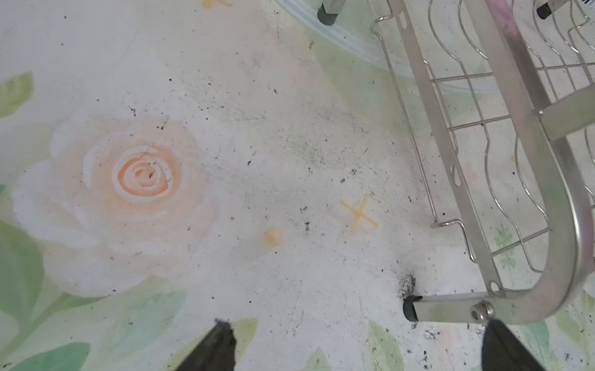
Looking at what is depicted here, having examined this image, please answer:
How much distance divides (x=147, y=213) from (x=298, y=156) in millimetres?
95

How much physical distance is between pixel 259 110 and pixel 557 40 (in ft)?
1.256

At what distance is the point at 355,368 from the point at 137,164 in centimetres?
17.3

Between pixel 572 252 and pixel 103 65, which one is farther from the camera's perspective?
pixel 103 65

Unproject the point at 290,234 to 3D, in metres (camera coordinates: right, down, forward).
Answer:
(-0.002, 0.028, 0.241)

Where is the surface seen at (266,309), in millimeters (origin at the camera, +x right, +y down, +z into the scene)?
(-15, 66, 227)

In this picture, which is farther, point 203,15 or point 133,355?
point 203,15

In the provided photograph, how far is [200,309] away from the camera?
21.9 centimetres

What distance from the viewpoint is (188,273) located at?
0.727ft

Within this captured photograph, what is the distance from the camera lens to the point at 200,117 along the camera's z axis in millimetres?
244

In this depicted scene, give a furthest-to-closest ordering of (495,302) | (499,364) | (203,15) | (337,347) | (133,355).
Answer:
(203,15) > (337,347) > (133,355) > (495,302) > (499,364)

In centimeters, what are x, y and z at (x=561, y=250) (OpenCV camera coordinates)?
(10.1, 2.4, 12.5)

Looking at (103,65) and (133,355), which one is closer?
(133,355)

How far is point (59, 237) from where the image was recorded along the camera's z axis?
0.693ft

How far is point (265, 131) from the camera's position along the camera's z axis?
253 mm

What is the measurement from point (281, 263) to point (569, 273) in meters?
0.157

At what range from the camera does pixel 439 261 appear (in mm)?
266

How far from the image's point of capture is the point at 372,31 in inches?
11.82

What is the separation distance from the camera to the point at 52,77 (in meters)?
0.228

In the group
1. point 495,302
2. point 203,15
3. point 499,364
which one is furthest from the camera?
point 203,15

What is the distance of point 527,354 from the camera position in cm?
7.6

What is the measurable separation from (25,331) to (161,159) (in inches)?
3.70

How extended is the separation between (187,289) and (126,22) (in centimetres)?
16.2
